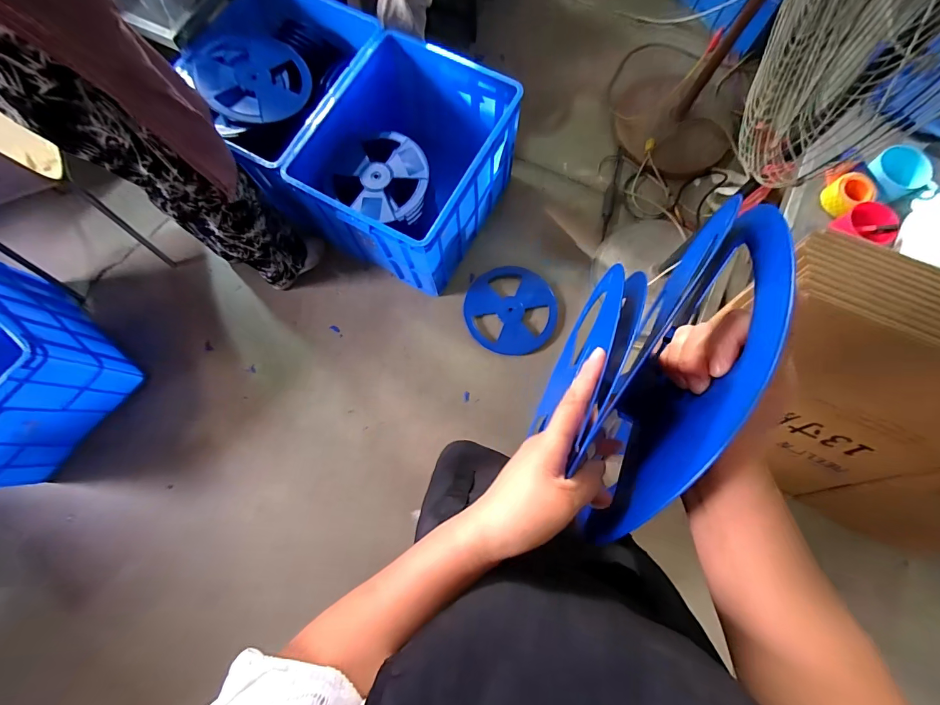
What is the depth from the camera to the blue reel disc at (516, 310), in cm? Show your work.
Edge pixels: (462, 310), (558, 310)
Actual size parallel to the image plane: about 33.5 cm
Apparent size = 558 - 462 = 96 px
Focal length: about 400 px
Depth = focal length * actual size / apparent size = 400 * 33.5 / 96 = 139.6 cm
